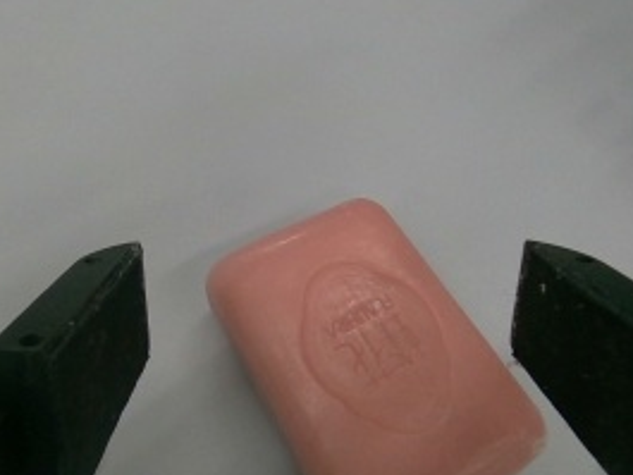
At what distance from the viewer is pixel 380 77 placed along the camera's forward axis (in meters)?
0.20

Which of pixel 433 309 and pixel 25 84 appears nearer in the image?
pixel 433 309

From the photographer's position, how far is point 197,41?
20.3cm

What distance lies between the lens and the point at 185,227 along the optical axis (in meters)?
0.16

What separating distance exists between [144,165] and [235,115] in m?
0.04

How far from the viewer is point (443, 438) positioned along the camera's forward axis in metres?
0.11

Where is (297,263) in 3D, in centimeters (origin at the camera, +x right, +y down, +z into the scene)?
(-0.5, 0.7, 13.0)

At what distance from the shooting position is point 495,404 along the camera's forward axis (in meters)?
0.12

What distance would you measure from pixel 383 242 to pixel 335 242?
1.2cm

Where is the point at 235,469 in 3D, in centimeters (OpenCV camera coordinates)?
(-2.1, 5.9, 12.9)

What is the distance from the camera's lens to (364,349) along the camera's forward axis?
120 millimetres

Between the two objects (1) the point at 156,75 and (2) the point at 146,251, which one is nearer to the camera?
(2) the point at 146,251

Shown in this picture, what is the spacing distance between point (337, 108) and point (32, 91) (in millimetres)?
112

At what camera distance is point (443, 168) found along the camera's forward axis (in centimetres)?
18.6

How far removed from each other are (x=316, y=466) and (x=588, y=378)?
2.25 inches

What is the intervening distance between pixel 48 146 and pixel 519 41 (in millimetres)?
191

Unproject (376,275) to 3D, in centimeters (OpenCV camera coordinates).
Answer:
(1.4, 1.0, 13.0)

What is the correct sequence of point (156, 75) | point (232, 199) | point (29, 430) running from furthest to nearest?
point (156, 75)
point (232, 199)
point (29, 430)

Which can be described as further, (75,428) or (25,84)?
(25,84)

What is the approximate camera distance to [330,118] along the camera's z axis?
0.629 feet

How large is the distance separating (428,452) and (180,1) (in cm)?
19.5

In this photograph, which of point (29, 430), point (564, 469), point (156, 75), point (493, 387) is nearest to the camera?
point (29, 430)

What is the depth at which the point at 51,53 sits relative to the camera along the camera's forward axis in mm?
191
